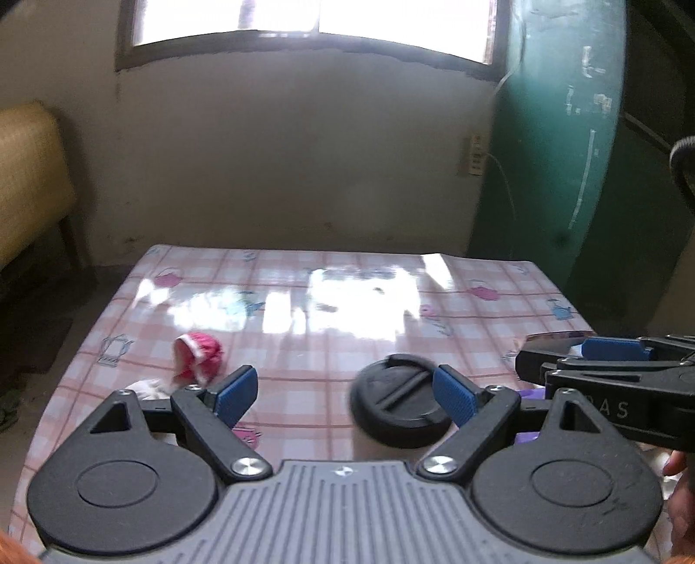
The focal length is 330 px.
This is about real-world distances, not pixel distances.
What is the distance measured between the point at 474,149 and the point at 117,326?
115.9 centimetres

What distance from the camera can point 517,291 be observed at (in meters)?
0.572

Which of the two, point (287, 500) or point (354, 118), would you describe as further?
point (354, 118)

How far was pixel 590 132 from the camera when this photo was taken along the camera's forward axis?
0.585 metres

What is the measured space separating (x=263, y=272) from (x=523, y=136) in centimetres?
94.7

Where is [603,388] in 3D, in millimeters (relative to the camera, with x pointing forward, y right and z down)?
(92, 98, 35)

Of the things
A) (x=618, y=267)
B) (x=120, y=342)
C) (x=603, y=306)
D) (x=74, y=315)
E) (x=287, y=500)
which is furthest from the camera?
(x=74, y=315)

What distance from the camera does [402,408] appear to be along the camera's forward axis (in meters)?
0.219

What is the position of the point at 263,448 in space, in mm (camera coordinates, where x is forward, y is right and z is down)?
(295, -84, 152)

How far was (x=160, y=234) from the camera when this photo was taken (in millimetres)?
1068

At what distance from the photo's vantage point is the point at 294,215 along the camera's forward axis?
44.76 inches

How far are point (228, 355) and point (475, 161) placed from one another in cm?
106.0

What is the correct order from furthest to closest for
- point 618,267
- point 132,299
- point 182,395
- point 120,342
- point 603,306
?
point 603,306
point 618,267
point 132,299
point 120,342
point 182,395

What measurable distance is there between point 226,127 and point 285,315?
2.607 feet

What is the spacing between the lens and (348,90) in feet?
2.979

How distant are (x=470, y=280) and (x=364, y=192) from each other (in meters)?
0.669

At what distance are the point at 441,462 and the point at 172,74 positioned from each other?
1.186 meters

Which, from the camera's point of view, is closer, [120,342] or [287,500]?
[287,500]

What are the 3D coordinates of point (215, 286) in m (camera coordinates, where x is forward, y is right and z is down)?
(0.501, -0.216, -0.018)

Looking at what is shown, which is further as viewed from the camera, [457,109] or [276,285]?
[457,109]

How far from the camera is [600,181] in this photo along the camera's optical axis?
59.2 cm

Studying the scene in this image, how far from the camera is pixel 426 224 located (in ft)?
4.100

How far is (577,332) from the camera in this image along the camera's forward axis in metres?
0.436
